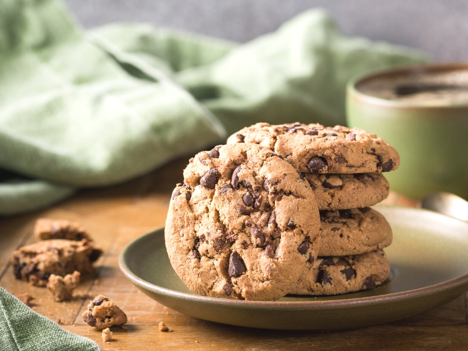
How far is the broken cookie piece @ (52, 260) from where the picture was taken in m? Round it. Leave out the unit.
0.46
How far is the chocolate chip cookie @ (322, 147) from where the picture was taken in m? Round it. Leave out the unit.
0.39
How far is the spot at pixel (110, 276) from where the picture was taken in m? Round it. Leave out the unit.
0.47
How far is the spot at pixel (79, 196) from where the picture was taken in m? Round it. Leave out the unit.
0.60
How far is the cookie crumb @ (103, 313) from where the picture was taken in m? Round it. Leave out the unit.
0.40
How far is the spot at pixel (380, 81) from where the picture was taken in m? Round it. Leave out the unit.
0.59
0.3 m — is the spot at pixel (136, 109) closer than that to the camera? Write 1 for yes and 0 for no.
0
